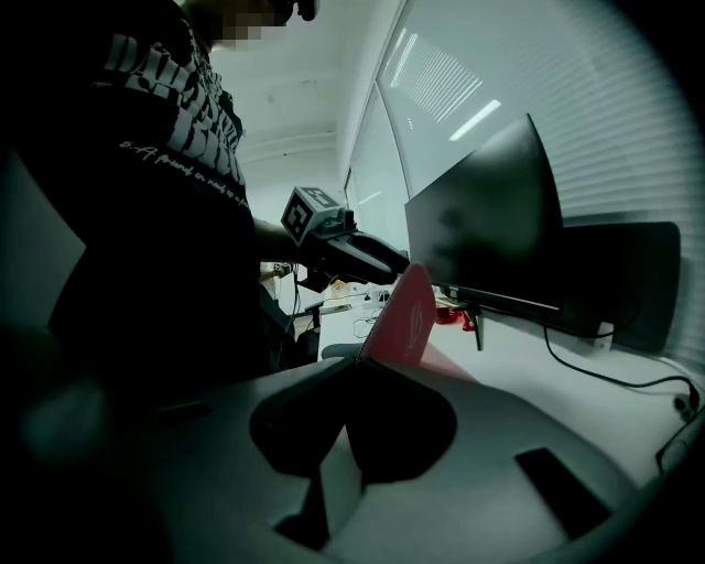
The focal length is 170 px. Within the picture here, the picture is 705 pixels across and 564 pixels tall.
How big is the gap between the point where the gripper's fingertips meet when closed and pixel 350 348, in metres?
0.385

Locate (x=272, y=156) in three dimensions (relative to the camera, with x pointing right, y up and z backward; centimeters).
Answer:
(-188.1, 263.7, -297.0)

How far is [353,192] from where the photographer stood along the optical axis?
8.535 feet

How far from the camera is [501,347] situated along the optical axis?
0.298 metres

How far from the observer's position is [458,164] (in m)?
0.361

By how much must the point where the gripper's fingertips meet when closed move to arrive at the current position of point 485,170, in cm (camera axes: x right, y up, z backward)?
(29.7, 29.4, -17.6)

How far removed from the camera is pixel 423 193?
57.2 cm

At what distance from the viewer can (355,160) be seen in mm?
2002

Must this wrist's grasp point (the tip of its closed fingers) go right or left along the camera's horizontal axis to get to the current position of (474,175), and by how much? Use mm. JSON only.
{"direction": "right", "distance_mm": 292}

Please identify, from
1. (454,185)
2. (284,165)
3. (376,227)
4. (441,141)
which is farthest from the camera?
(284,165)

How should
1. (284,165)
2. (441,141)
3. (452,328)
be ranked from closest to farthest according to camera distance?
1. (452,328)
2. (441,141)
3. (284,165)

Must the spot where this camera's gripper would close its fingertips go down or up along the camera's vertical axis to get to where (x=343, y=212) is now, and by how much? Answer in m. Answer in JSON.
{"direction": "up", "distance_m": 0.152}

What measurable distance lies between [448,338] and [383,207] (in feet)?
4.210

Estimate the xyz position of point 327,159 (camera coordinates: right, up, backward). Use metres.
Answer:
(-0.661, 2.585, -3.196)

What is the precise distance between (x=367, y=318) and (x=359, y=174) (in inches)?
76.87

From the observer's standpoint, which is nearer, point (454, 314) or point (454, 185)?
point (454, 185)

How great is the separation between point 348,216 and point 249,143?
4.073 m

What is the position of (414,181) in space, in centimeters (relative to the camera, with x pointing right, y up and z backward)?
(33.7, 56.1, -87.5)

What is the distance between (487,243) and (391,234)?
108.9cm

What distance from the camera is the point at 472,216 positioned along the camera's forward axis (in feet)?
1.187

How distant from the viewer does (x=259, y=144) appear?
8.559ft

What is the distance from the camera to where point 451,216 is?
1.455 ft

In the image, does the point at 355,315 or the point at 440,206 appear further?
the point at 355,315

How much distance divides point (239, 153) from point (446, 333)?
175.32 inches

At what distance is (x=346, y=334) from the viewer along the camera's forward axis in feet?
1.854

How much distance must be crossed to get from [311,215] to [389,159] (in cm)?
124.2

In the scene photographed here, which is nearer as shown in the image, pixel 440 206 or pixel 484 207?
pixel 484 207
